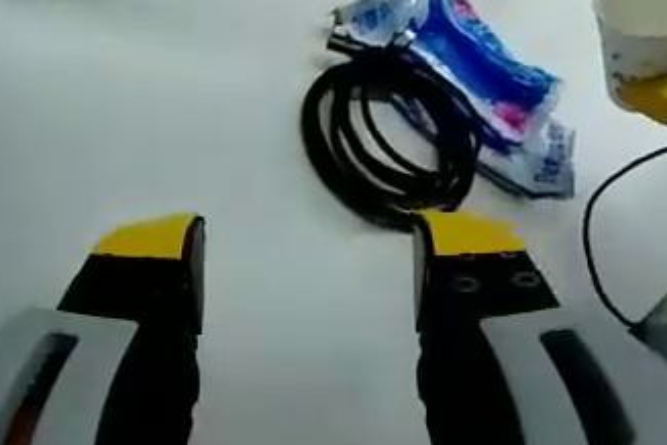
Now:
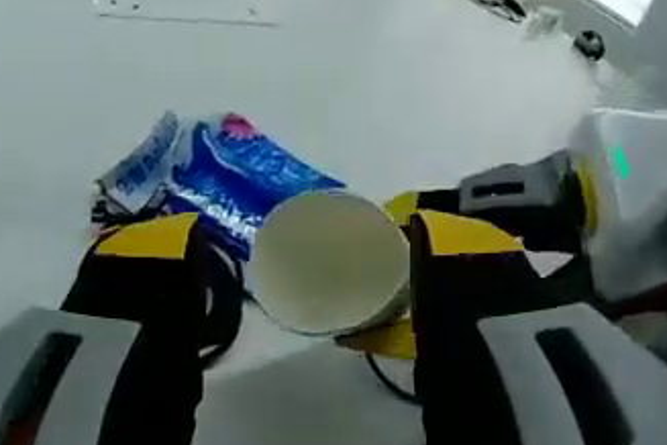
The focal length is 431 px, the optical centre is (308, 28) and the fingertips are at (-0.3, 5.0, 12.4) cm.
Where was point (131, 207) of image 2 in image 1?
[370, 44]
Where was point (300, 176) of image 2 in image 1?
[520, 61]
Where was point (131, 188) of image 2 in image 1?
[364, 30]
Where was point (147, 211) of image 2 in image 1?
[391, 51]
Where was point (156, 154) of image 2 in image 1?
[391, 4]
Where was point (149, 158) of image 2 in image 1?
[385, 6]
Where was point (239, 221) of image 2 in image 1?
[466, 87]
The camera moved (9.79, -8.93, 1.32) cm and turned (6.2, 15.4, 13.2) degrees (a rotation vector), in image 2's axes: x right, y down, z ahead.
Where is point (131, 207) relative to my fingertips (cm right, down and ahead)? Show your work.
In image 1: (370, 44)
Lens distortion: too large to triangulate
Depth: about 28.4 cm
Right of the camera: about -13.3 cm
Down from the camera: about 13.4 cm
From the fingertips = (right, down, depth) - fingertips = (-13.3, 13.4, 28.4) - (-0.3, 5.0, 12.4) = (-13.0, 8.4, 16.0) cm
Is that point where the fingertips would close? no
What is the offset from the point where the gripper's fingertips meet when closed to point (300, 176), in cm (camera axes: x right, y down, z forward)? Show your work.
In image 1: (520, 61)
Lens distortion: too large to triangulate
Depth: about 35.8 cm
Right of the camera: about -0.6 cm
Down from the camera: about 12.8 cm
From the fingertips = (right, down, depth) - fingertips = (-0.6, 12.8, 35.8) - (-0.3, 5.0, 12.4) = (-0.3, 7.8, 23.4) cm
Is that point where the fingertips would close? no
